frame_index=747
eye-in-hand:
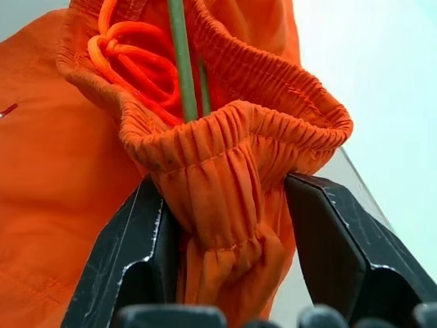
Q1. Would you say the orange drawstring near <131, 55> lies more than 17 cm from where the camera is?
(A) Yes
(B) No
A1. (B) No

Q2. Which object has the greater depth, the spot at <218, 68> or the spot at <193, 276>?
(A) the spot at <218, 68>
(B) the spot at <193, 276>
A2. (A) the spot at <218, 68>

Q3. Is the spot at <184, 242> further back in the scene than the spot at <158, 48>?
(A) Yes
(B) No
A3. (B) No

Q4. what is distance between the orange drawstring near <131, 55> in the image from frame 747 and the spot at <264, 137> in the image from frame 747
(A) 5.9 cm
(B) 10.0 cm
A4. (A) 5.9 cm

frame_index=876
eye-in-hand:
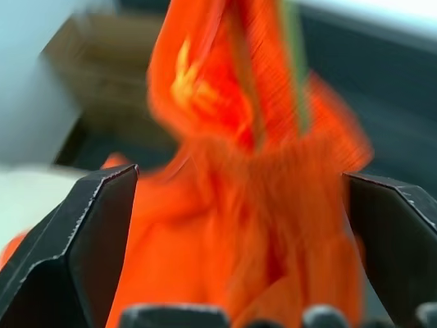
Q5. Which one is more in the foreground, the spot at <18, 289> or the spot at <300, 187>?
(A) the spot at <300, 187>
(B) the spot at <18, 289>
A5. (B) the spot at <18, 289>

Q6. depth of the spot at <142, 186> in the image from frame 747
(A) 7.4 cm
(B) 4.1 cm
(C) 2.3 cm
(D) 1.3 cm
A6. (A) 7.4 cm

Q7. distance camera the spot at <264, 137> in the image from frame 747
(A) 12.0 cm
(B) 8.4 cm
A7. (B) 8.4 cm

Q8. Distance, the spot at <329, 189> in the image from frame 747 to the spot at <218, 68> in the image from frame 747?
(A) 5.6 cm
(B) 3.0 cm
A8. (A) 5.6 cm

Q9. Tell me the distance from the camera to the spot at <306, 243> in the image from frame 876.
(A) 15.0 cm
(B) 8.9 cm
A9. (B) 8.9 cm

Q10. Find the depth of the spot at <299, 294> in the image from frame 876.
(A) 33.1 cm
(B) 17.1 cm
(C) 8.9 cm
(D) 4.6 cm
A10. (C) 8.9 cm

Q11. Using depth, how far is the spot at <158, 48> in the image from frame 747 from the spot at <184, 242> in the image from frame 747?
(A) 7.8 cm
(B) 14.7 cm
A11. (A) 7.8 cm

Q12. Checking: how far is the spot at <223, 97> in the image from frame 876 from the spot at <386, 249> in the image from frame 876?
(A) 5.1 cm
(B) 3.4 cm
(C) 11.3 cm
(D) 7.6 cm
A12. (D) 7.6 cm

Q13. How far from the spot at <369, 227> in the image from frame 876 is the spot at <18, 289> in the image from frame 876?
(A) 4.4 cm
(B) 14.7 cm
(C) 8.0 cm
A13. (C) 8.0 cm

